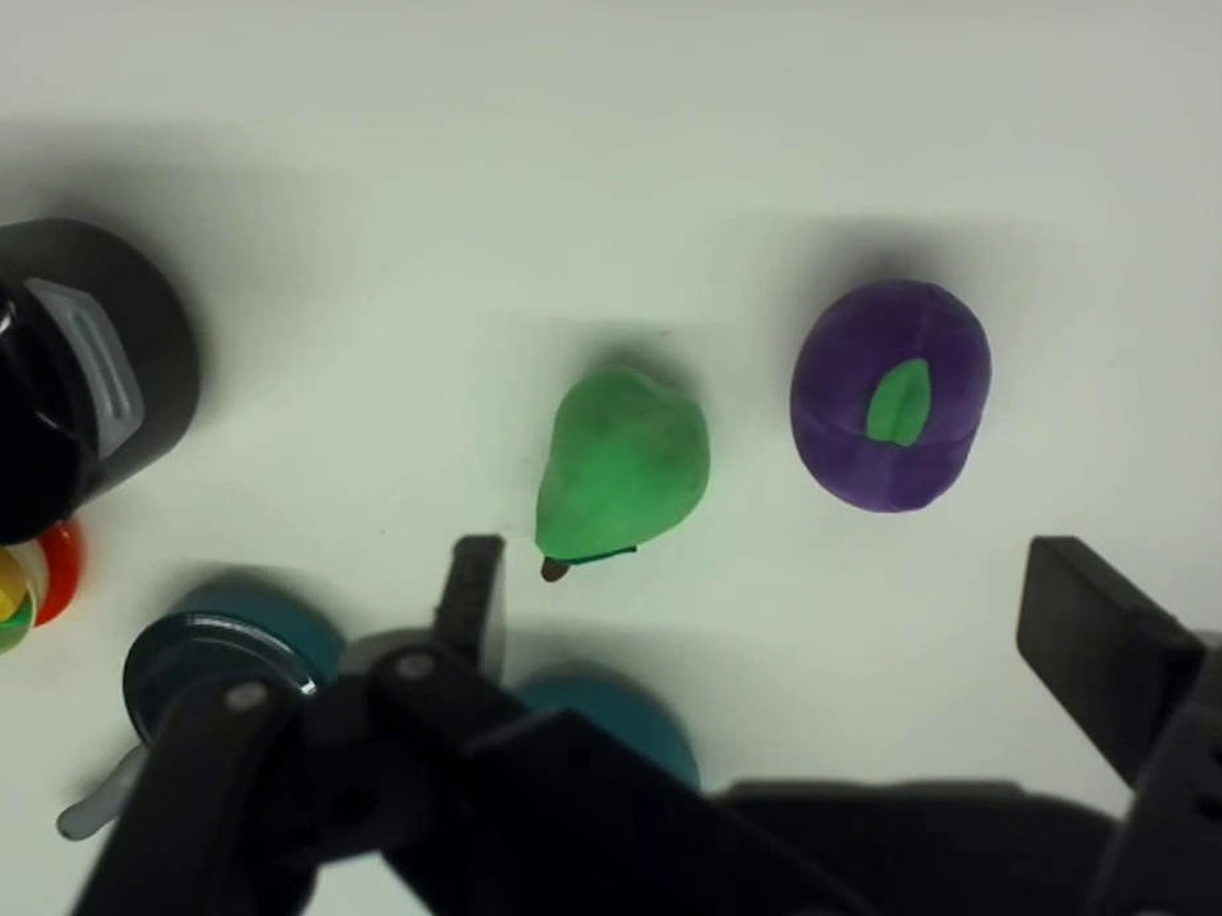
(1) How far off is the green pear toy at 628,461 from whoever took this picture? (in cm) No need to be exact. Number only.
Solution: 34
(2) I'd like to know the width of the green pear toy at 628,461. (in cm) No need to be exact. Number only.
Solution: 6
